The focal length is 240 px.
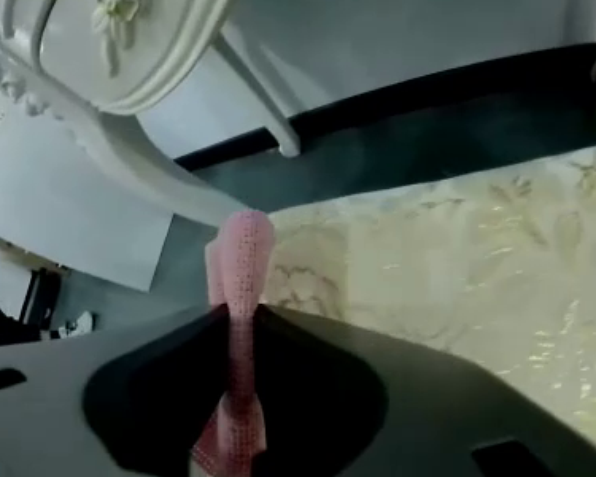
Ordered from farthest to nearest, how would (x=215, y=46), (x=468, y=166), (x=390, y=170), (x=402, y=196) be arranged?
(x=390, y=170), (x=468, y=166), (x=215, y=46), (x=402, y=196)

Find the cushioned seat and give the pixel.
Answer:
(536, 255)

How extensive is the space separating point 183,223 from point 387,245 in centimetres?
96.8

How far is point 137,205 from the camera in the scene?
2.693 ft

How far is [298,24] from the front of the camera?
0.407 m

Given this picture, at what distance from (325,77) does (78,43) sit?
0.591 m

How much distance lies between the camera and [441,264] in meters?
0.103

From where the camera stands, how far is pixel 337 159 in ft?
2.243

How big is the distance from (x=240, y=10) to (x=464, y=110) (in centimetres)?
61.9

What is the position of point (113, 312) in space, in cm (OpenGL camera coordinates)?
(-86.8, -40.3, -95.9)

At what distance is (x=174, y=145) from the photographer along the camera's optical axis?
0.859 m

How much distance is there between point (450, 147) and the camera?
1.779 feet

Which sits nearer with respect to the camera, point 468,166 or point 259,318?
point 259,318

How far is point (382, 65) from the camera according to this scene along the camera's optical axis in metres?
0.498

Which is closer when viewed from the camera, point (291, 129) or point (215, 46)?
point (215, 46)

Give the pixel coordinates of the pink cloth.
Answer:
[247,244]

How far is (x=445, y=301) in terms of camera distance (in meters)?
0.097

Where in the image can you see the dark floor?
(423, 135)

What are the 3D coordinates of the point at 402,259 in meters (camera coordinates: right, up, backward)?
(0.048, -0.011, -0.111)
